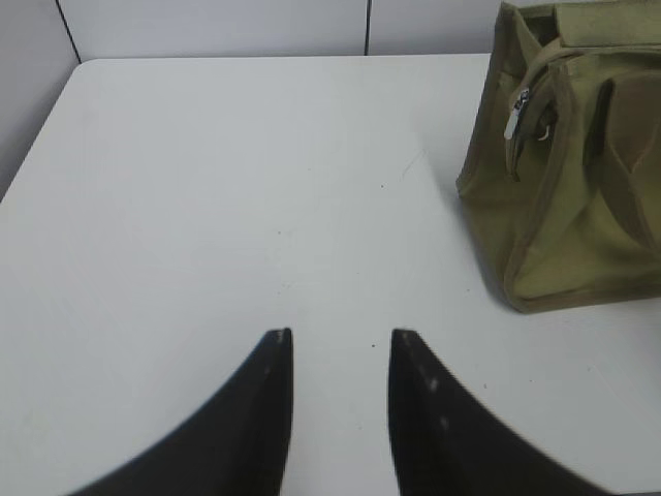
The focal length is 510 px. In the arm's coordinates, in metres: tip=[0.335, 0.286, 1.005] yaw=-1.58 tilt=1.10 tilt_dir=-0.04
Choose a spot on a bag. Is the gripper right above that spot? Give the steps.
Bag: pixel (564, 196)
Going straight down, the gripper lands: below the image
Offset right in the image ≈ 0.176 m
Offset up in the image ≈ 0.218 m
Image right, in the arm's axes = (cos(yaw), sin(yaw)) = (cos(-1.58), sin(-1.58)) = (-0.009, -1.000)
Image up, in the arm's axes = (-sin(yaw), cos(yaw)) = (1.000, -0.009)
Move = offset right · image right + offset up · image up = 0.176 · (-0.009, -1.000) + 0.218 · (1.000, -0.009) = (0.216, -0.178) m
Goal = tip + move = (0.335, 0.286) + (0.216, -0.178) = (0.551, 0.108) m
Distance to move = √(0.216² + (-0.178)²) = 0.280 m
Lined up (within 0.02 m)? 0.280 ≥ 0.02, so no
